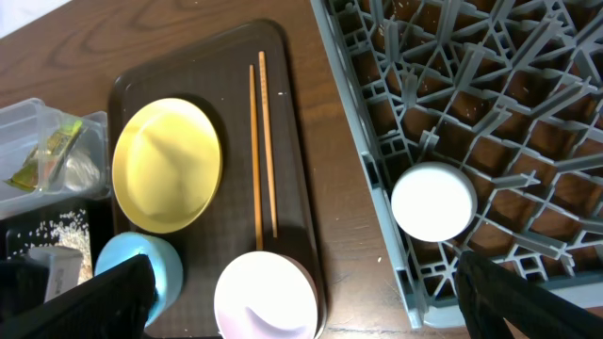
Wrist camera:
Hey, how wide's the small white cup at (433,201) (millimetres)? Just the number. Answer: 59
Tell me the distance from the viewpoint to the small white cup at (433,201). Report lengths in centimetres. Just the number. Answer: 22
